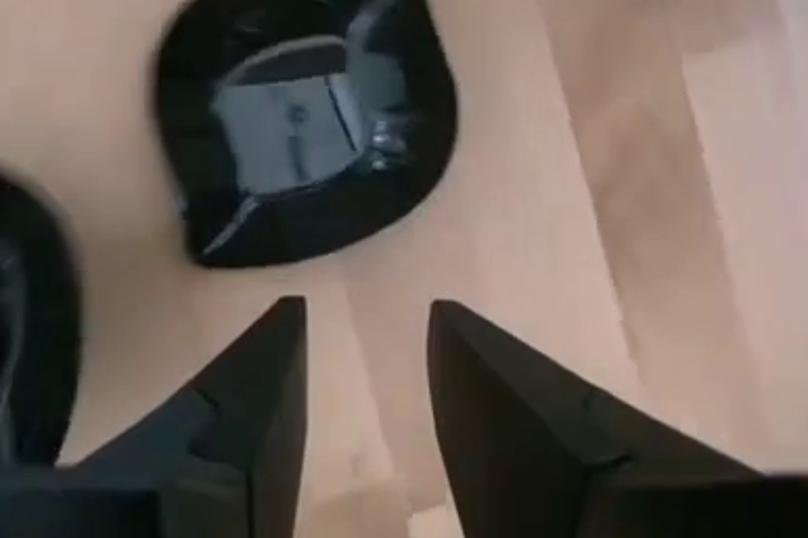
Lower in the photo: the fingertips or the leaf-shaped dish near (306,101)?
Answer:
The fingertips
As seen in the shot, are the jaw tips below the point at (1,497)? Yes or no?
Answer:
No
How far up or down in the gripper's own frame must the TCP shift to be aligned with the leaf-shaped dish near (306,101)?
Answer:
0.021 m up
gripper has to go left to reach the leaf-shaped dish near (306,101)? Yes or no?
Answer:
Yes
